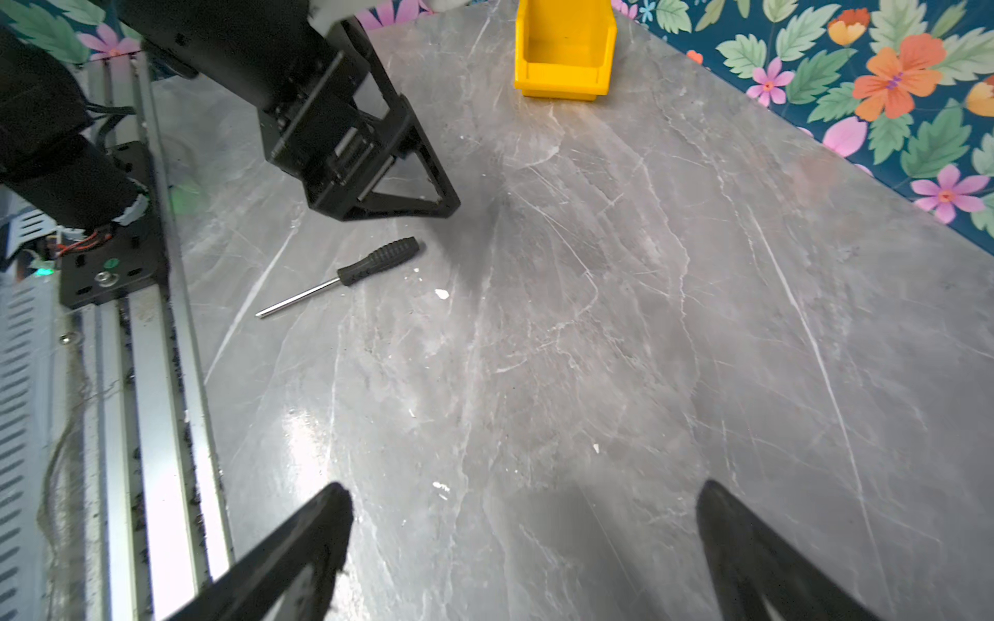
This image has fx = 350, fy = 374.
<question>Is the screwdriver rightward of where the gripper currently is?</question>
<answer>Nope.</answer>
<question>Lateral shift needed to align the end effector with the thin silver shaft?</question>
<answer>Left by 180 mm.</answer>
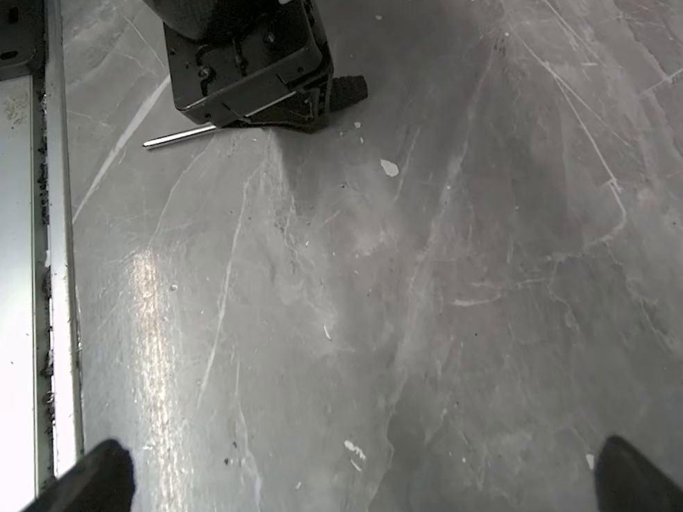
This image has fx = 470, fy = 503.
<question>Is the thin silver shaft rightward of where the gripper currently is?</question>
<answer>Nope.</answer>
